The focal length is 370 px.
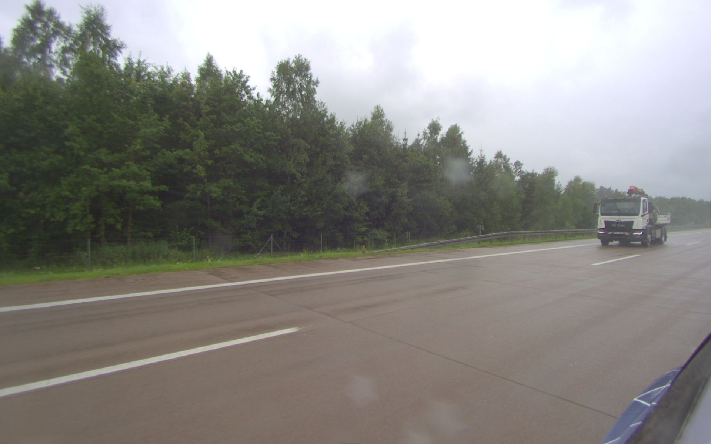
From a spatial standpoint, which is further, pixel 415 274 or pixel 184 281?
pixel 415 274

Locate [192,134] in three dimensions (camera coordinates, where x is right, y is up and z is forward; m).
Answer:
(-11.13, 5.63, 25.89)

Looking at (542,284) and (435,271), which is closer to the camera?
(542,284)

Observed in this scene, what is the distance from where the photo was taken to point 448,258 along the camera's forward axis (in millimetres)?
13754

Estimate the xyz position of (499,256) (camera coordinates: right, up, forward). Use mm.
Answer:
(5973, -1493, 14736)

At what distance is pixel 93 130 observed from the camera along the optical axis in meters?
20.8

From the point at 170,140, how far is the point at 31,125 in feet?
31.8

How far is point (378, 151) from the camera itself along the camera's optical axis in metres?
39.4

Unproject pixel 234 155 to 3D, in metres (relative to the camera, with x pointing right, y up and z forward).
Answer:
(-7.86, 4.07, 24.86)

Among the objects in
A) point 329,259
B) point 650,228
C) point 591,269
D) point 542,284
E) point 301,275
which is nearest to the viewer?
point 542,284

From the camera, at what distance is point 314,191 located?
28.5m

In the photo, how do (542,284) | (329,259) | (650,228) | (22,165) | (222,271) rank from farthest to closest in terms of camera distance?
1. (650,228)
2. (22,165)
3. (329,259)
4. (222,271)
5. (542,284)

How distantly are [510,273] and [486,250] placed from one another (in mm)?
7877

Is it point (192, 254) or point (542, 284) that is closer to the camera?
point (542, 284)

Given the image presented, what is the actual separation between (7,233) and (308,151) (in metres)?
19.6

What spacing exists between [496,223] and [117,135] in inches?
1727

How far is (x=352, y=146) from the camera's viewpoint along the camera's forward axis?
37317mm

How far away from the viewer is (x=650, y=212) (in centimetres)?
2145

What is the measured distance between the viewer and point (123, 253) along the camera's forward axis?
67.6 ft

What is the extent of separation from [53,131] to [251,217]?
40.3ft

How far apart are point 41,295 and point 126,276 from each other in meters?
2.42

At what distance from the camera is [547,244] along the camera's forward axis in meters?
21.6

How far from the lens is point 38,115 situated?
20248 millimetres
